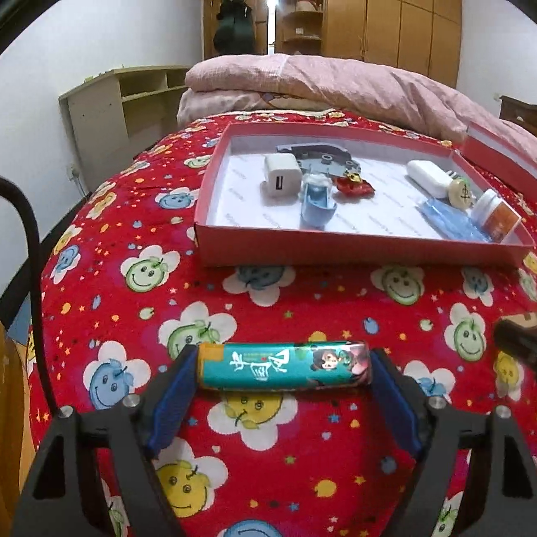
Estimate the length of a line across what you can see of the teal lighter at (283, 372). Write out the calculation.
True span: about 2.1 cm
Edges: (283, 343), (284, 390)
Span in pixels = sqrt((284 - 283)^2 + (390 - 343)^2) = 47 px
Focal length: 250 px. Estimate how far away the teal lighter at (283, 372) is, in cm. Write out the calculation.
Depth = focal length * true span / span in pixels = 250 * 2.1 / 47 = 11.2 cm
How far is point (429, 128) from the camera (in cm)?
57.7
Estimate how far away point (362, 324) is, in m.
0.129
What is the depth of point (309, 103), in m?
0.595
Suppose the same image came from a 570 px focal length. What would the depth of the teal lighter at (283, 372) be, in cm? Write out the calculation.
Depth = focal length * true span / span in pixels = 570 * 2.1 / 47 = 25.5 cm
